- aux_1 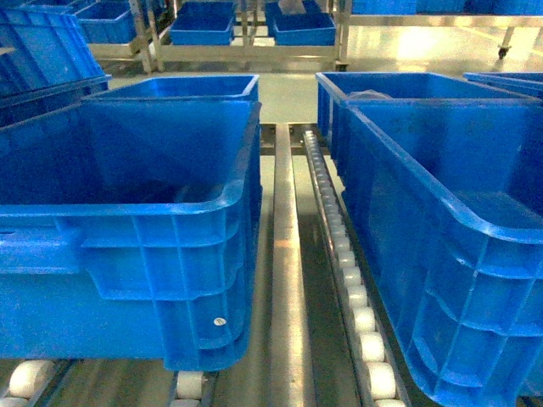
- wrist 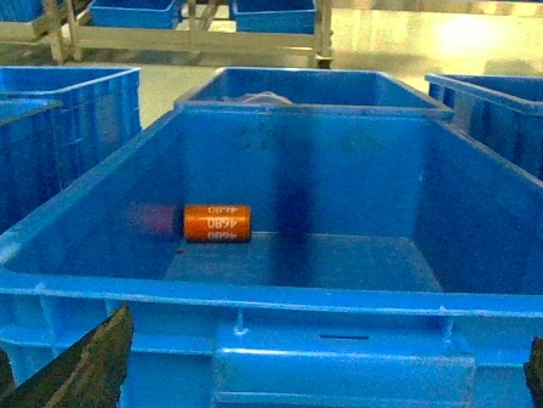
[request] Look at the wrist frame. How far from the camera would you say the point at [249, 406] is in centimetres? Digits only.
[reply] 21
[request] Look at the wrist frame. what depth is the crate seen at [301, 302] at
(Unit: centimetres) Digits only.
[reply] 18
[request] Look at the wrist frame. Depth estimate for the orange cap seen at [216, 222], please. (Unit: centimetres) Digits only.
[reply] 58
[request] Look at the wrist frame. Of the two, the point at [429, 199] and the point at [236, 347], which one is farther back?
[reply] point at [429, 199]
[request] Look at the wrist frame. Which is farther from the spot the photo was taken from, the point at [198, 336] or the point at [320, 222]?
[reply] point at [320, 222]
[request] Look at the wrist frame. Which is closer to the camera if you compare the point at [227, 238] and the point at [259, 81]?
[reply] point at [227, 238]
